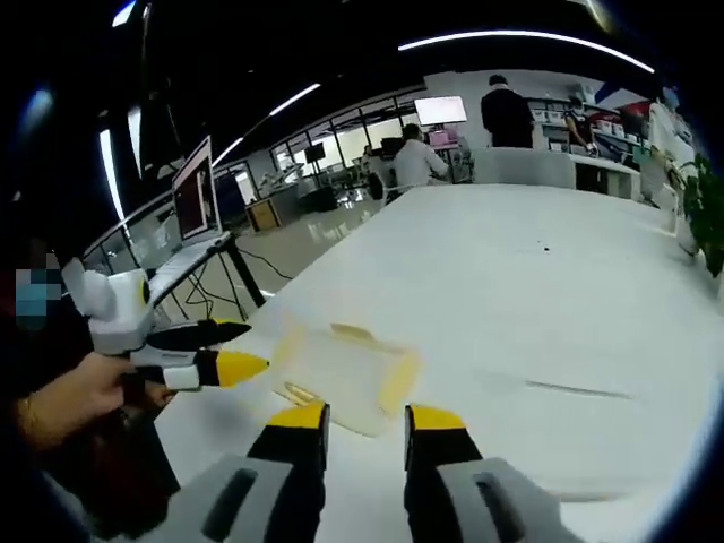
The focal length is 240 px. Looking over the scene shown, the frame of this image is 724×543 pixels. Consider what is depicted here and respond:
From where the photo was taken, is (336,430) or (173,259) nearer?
(336,430)

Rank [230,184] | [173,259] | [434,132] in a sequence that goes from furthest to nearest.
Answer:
[230,184] → [434,132] → [173,259]

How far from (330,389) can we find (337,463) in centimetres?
8.7

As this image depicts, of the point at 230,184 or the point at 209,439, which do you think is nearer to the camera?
the point at 209,439

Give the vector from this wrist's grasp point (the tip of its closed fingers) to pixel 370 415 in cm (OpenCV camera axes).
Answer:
(-0.4, 6.6, 7.4)

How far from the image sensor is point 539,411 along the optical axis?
0.143m

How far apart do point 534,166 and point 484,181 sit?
239 millimetres

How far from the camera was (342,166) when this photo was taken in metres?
4.642

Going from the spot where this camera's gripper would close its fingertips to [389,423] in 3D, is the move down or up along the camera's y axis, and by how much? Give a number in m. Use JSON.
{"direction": "down", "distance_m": 0.068}

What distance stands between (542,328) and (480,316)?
83mm

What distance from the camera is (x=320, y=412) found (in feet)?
0.319

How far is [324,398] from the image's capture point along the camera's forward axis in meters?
0.232

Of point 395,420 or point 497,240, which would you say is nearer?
point 395,420

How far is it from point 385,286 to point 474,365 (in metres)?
0.203

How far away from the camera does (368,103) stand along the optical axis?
12.594 ft

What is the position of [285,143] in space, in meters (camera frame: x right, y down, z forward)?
(-1.861, -3.488, 4.749)

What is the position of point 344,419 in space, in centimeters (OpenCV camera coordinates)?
(-1.8, 12.8, 20.5)

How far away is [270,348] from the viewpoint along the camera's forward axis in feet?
1.076

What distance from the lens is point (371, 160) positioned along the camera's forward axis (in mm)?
1984

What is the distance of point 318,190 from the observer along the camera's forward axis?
4.096 meters

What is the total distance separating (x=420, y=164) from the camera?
65.92 inches

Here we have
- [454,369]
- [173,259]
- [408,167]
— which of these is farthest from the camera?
[408,167]

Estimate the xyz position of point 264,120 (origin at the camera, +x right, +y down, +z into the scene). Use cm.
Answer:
(-191.9, -325.4, 348.3)

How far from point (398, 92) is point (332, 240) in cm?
364.1

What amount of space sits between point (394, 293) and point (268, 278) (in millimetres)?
2095

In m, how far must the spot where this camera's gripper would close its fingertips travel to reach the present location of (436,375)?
0.116

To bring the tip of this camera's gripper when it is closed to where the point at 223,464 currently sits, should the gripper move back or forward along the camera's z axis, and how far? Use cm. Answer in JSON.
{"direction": "back", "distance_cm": 7.8}
